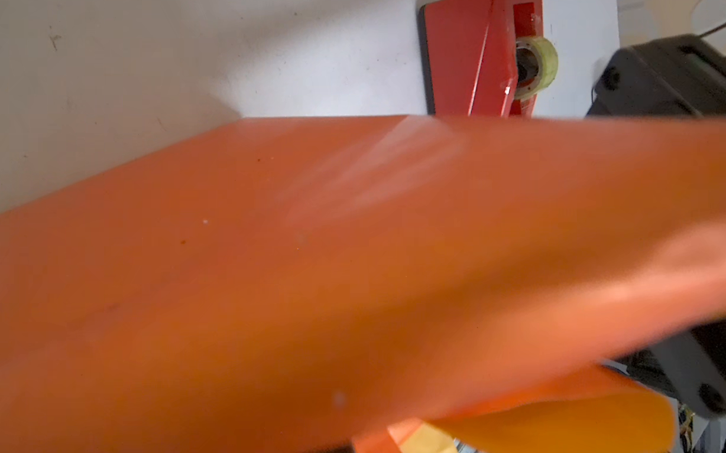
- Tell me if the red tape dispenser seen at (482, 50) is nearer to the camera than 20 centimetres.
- No.
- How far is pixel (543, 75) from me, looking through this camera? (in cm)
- 28.6 centimetres.
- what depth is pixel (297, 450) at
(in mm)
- 72 millimetres.
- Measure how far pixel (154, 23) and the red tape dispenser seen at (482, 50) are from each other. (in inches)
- 8.3 inches.
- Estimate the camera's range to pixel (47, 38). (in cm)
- 14.6 centimetres.
